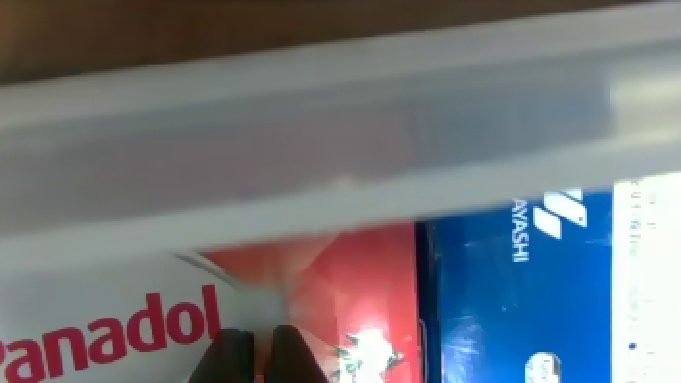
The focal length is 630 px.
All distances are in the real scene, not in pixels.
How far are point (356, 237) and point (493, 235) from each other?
22mm

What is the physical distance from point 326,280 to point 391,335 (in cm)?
1.5

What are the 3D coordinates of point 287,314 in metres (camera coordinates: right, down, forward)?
(-0.008, 0.018, 0.096)

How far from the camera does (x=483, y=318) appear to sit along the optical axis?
106mm

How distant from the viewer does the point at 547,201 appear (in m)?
0.103

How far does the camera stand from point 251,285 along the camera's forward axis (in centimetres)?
9.4

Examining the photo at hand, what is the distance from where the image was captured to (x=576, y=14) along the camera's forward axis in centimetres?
12.9

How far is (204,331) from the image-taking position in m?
0.094

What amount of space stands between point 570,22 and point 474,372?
0.070m

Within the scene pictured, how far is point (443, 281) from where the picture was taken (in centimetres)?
10.3

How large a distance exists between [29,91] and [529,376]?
10.1 cm

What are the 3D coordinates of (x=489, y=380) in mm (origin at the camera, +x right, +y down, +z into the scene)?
(24, 30, 109)

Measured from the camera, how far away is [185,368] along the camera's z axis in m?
0.095

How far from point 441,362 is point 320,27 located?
0.062 metres

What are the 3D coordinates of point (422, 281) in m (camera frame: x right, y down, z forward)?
(0.012, 0.014, 0.102)

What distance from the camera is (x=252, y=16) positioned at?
0.114 m

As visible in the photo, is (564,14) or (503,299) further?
(564,14)

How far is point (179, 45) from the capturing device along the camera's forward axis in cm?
11.2

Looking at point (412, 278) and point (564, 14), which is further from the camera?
point (564, 14)

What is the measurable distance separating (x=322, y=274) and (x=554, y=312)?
0.040m
